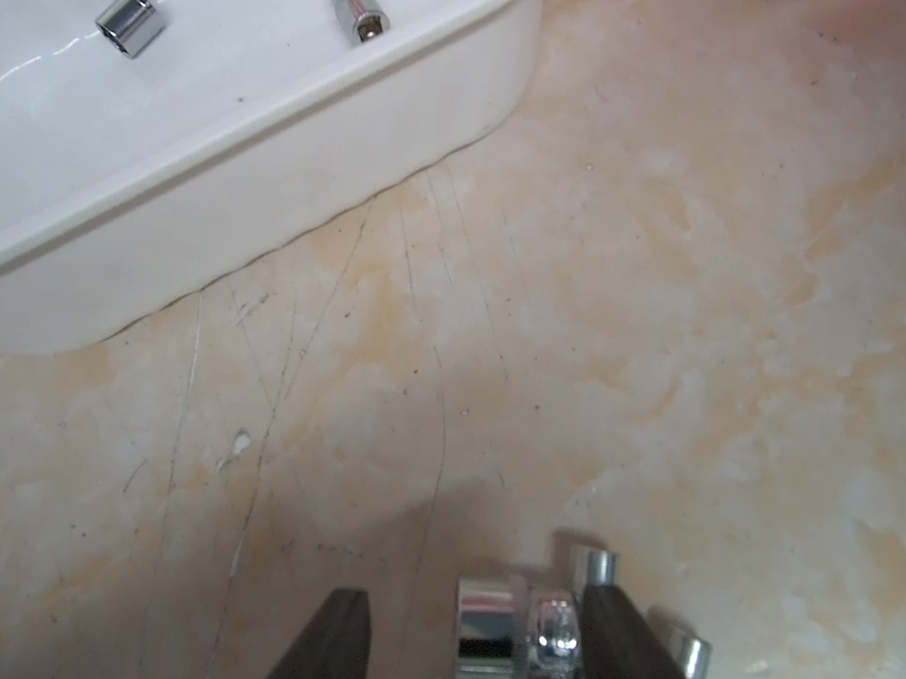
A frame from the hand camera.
Q1. Approaching the short socket at (131, 23) to sweep it apart from the large chrome socket at (491, 632): come at it from the left or right, in camera terms?
A1. right

Q2. If the large chrome socket at (491, 632) and the short socket at (131, 23) were towed in a line straight toward the camera, would the large chrome socket at (491, 632) be in front?
A2. yes

Q3. Between the short socket at (131, 23) and the large chrome socket at (491, 632), which has the larger pixel column number, counting from the image's left edge: the short socket at (131, 23) or the large chrome socket at (491, 632)?
A3. the large chrome socket

